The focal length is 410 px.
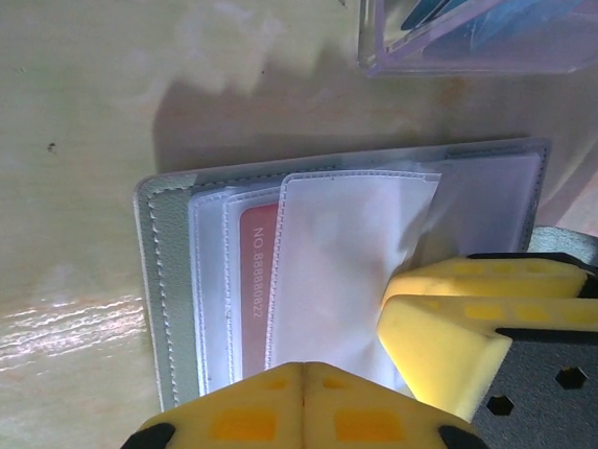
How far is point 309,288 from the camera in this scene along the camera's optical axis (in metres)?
0.126

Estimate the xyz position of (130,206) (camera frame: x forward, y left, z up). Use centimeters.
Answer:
(9.9, 4.1, 0.4)

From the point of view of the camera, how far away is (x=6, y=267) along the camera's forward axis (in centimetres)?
9.0

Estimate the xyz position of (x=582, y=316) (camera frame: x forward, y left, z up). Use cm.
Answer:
(10.5, -7.4, -2.4)

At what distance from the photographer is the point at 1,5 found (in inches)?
2.98

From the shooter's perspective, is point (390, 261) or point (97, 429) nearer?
point (97, 429)

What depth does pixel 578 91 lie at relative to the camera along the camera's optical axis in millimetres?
171

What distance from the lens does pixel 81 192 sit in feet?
0.304

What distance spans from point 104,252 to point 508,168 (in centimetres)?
14.6

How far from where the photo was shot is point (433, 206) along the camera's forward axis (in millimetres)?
146

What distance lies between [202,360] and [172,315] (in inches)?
0.73

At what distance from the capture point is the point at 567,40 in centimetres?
13.2

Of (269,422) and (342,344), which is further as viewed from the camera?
(342,344)

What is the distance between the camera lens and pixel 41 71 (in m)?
0.082

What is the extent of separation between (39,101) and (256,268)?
64 mm

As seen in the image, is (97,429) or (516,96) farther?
(516,96)

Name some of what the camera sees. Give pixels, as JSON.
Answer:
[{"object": "red band", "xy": [255, 292]}, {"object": "clear plastic square", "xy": [486, 42]}]

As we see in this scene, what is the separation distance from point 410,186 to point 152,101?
0.083 meters
